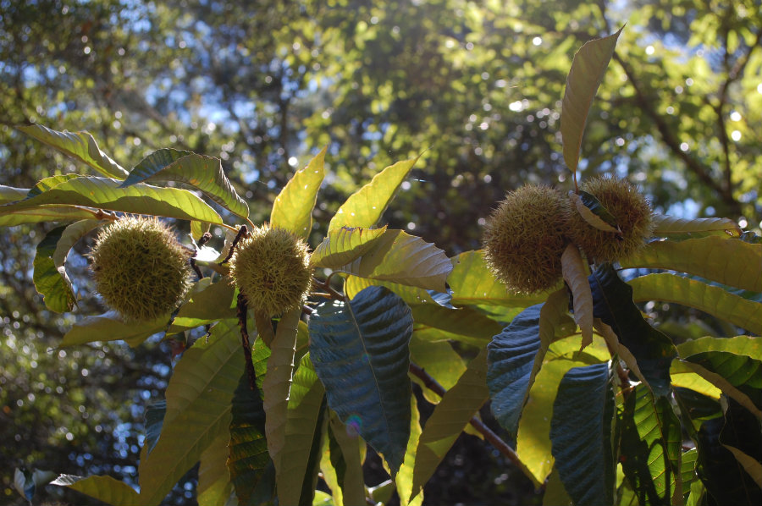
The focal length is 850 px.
Can you estimate how wide the spiky chestnut husk at (527,239) actually is (cm)?
Somewhere near 5 centimeters.
Planning a pinch grasp on the green leaf at (367,366): how wide is it (cm)?
About 5 centimeters across.
